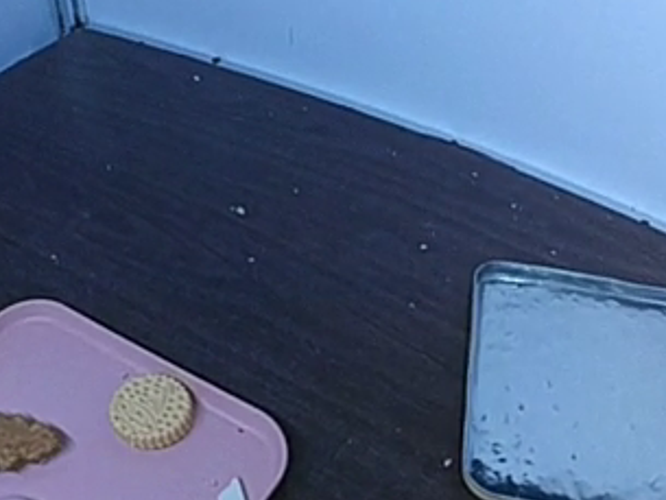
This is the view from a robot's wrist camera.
nearer item, pixel x=459, y=77 vs pixel x=357, y=341: pixel x=357, y=341
nearer item, pixel x=601, y=448 vs pixel x=376, y=49: pixel x=601, y=448
nearer item, pixel x=477, y=263 vs pixel x=514, y=374: pixel x=514, y=374
pixel x=577, y=313 distance from lens: 0.481 m
